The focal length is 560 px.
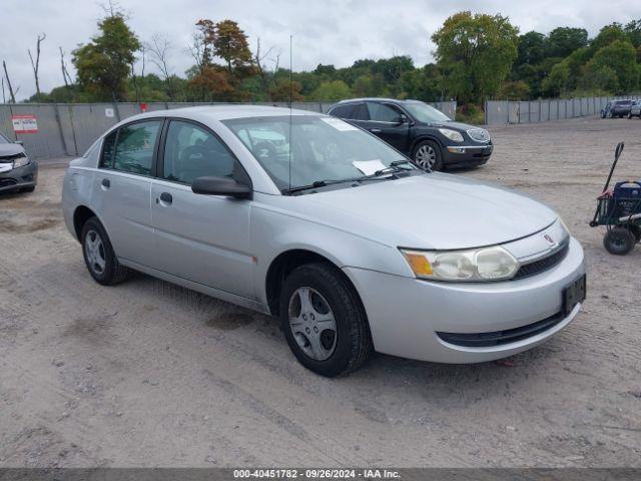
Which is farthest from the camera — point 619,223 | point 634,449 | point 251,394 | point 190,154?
point 619,223

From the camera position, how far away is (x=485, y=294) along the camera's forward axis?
286 cm

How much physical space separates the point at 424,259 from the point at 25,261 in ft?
17.1

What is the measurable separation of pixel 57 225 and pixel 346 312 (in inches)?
261

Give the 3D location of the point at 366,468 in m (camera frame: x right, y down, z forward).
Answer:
(0.21, 1.06, 2.62)

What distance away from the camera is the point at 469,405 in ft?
10.2

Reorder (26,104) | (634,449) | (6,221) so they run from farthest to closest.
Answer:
(26,104), (6,221), (634,449)

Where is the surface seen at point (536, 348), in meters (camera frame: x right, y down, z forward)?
(1.41, 0.70, 3.68)

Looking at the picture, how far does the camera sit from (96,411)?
3.17 m

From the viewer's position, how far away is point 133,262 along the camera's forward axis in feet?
15.8

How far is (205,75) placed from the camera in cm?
3619

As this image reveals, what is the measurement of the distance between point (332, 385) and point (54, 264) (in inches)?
163

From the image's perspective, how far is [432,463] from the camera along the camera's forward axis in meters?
2.64

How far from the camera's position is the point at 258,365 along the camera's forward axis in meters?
3.65

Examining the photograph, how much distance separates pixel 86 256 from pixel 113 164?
1.04 metres

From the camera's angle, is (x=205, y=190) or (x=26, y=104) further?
(x=26, y=104)

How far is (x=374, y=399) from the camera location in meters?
3.20

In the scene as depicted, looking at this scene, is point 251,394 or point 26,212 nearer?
point 251,394

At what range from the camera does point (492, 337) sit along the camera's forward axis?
116 inches

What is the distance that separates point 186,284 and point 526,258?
8.17 ft

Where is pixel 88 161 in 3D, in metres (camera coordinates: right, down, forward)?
(-2.18, -0.74, 5.32)

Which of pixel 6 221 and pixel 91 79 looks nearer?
pixel 6 221

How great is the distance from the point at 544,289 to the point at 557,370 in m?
0.69
